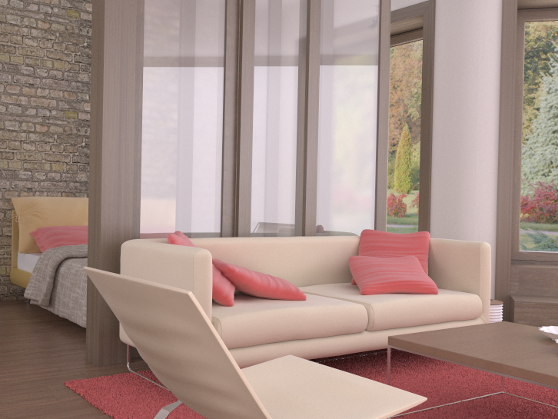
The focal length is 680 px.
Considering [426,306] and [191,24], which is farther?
[191,24]

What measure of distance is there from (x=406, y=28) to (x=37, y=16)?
11.9ft

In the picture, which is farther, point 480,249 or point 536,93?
point 536,93

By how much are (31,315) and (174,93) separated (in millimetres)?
2464

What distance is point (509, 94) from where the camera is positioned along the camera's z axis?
5.87 metres

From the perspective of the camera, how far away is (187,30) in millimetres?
4363

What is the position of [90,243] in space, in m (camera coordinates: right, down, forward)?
(-1.13, 0.20, 4.04)

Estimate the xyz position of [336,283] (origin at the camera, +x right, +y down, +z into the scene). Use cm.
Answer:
(39, 51, 470)

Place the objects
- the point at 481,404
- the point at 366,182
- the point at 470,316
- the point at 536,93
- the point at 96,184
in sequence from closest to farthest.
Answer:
the point at 481,404 → the point at 96,184 → the point at 470,316 → the point at 366,182 → the point at 536,93

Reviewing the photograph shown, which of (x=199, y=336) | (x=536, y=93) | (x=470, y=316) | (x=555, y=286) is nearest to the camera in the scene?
(x=199, y=336)

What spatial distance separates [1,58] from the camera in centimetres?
627

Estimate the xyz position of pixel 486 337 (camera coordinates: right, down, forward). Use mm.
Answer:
(939, 580, 3144)

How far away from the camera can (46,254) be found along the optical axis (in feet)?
17.6

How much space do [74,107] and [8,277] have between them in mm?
1774

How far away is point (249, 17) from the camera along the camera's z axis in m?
4.58

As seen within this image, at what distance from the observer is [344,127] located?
5066 mm

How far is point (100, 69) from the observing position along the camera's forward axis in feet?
12.9

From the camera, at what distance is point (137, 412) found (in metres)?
3.07

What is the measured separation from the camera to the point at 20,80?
6.38m

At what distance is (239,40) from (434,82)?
2.39 meters

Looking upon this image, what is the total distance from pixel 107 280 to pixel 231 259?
219 cm

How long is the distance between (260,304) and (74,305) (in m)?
1.85
